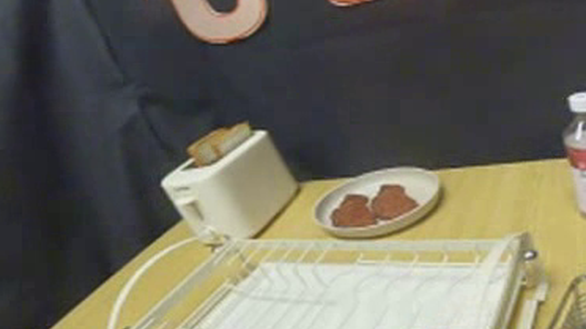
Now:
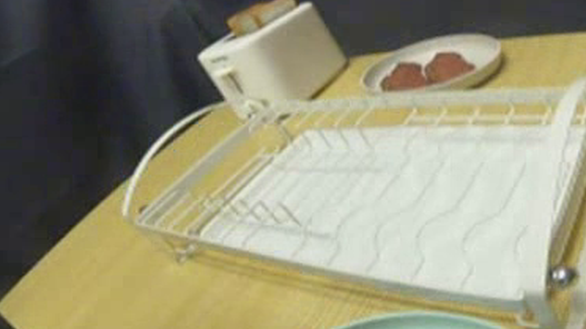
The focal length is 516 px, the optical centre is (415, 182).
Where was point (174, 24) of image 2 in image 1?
[133, 133]
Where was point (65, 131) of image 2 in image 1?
[30, 229]
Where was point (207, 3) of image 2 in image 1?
[164, 115]
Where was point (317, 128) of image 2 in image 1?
[275, 261]
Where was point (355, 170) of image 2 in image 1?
[310, 297]
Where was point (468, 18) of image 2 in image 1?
[410, 148]
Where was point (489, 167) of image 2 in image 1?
[427, 298]
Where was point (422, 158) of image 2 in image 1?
[370, 288]
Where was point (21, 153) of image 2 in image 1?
out of view
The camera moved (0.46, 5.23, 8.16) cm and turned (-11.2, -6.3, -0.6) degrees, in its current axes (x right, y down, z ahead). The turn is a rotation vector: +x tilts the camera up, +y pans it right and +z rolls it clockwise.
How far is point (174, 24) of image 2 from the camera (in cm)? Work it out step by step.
In image 1: (133, 133)
Lens distortion: too large to triangulate
Estimated depth ~ 102.1 cm
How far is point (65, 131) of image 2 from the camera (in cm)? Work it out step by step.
In image 1: (30, 229)
Lens distortion: too large to triangulate
Estimated depth ~ 96.3 cm
